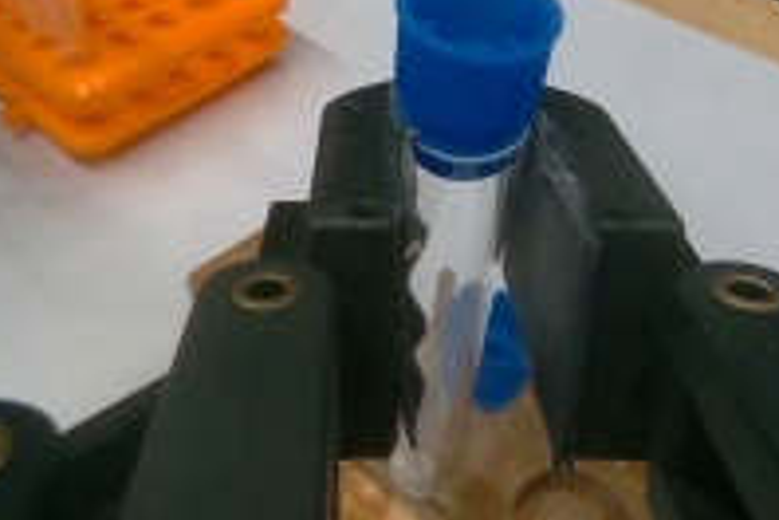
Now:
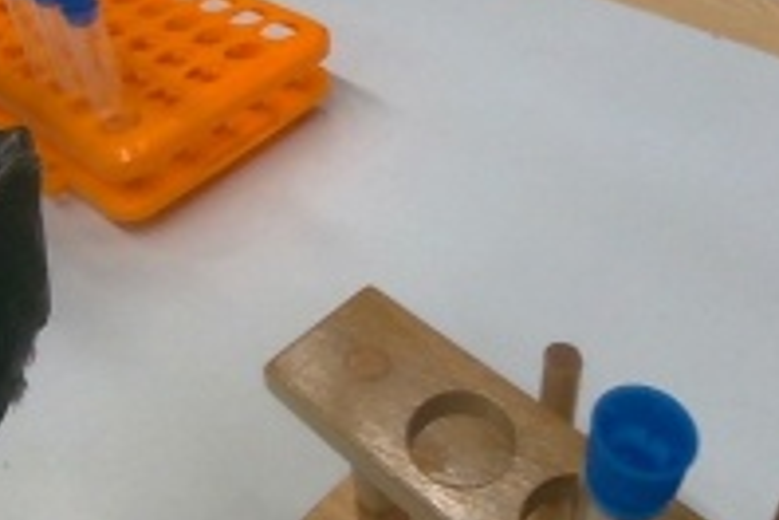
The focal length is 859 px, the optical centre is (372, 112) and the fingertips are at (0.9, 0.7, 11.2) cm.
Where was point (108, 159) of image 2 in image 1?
[65, 94]
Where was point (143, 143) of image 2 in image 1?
[100, 81]
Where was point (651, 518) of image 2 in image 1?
[502, 407]
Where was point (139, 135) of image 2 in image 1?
[96, 73]
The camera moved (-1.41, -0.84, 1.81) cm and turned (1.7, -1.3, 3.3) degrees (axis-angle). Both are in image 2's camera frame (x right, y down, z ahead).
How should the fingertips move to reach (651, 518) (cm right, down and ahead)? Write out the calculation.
In image 1: (502, 407)
Lens distortion: small
Without the rotation = (502, 407) rotated by (-1.7, 1.3, -3.3) degrees = (541, 428)
Shift in x = 541 − 651 = -110 px
Pixels from centre = 541 − 372 = 169 px
Depth = (focal length × move right − pixels from centre × move ahead) ÷ shift = (859 × (-1.41) − 169 × 1.81) ÷ (-110) = (-1211.19 − 305.89) ÷ (-110) = -1517.08 ÷ (-110) = 13.8 cm
Right of the camera = (x − centre x) × depth ÷ focal length = (651 − 372) × 13.8 ÷ 859 = 4.5 cm
Down from the camera = (y − centre y) × depth ÷ focal length = (518 − 112) × 13.8 ÷ 859 = 6.5 cm
Offset = (right, down, depth) − fingertips = (4.5, 6.5, 13.8) − (0.9, 0.7, 11.2) = (3.6, 5.8, 2.6) cm
Is that point where the fingertips would close? no
